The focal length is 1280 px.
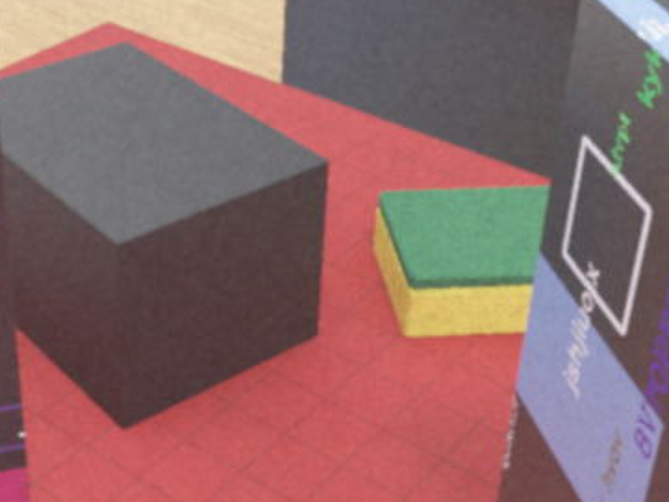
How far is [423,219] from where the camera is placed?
50.0 centimetres

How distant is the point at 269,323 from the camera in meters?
0.456

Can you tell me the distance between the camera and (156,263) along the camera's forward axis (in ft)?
1.322

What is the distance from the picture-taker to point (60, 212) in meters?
0.410

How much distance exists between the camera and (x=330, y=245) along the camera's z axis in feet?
1.748

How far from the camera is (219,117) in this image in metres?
0.459

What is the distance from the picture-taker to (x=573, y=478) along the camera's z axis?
30.4cm

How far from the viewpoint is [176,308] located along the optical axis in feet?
1.375
